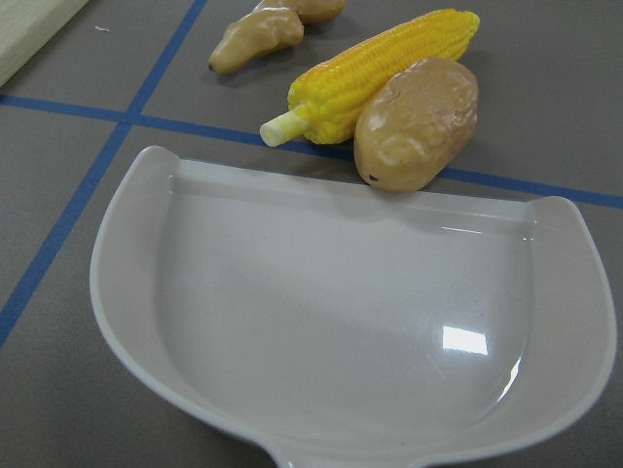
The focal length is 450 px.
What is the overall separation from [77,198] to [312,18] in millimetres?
223

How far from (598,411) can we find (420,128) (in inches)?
6.25

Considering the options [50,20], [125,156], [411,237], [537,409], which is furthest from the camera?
[50,20]

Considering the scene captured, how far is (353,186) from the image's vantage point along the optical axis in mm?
270

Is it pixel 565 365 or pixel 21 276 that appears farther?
pixel 21 276

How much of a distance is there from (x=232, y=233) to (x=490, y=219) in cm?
14.7

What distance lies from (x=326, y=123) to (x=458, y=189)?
0.091 metres

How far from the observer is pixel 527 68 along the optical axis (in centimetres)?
35.4

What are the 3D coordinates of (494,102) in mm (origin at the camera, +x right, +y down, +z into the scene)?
(132, -97, 328)

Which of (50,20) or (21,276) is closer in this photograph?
(21,276)

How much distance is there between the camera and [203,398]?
20.0 cm

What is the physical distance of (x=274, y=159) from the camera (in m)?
0.286

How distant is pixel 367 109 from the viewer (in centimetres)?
25.1

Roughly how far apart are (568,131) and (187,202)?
0.859 ft

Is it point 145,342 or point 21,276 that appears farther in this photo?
point 21,276

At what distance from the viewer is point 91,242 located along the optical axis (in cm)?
24.4

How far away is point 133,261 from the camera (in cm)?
22.9

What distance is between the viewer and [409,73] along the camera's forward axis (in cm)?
25.3

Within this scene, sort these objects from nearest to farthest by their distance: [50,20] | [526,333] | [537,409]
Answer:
[537,409]
[526,333]
[50,20]

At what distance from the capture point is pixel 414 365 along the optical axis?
0.214 metres

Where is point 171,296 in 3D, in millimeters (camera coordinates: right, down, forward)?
(-70, 30, 227)

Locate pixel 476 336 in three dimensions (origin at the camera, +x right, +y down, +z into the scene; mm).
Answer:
(81, 49, 223)
